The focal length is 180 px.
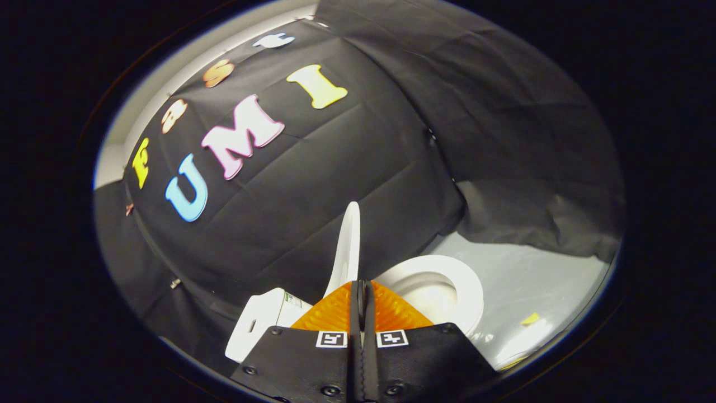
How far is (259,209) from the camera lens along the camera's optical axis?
0.667 m

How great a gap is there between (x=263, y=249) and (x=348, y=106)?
78.0cm

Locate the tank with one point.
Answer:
(260, 322)

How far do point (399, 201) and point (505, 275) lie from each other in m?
0.551

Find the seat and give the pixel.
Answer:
(467, 285)

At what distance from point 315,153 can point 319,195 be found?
18.5cm

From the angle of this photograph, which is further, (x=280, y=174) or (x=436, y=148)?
(x=436, y=148)

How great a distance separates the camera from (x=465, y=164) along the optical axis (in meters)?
0.700

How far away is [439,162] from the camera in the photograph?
775mm

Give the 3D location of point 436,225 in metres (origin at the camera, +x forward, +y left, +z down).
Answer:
(0.828, -0.349, 0.092)

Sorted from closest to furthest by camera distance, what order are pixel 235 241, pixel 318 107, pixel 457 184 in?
1. pixel 318 107
2. pixel 235 241
3. pixel 457 184

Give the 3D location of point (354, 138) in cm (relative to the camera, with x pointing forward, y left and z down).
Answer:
(65.3, 3.1, -30.9)

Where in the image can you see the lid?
(348, 246)

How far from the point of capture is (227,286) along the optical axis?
74.3 cm

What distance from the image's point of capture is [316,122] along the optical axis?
0.615m

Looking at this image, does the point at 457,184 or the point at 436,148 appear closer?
the point at 436,148

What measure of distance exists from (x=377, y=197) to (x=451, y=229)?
1.607 ft

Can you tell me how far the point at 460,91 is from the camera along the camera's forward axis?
1.457ft

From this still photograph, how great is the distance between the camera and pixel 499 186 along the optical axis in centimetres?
60.4

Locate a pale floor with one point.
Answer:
(537, 280)

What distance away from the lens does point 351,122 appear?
0.635 m
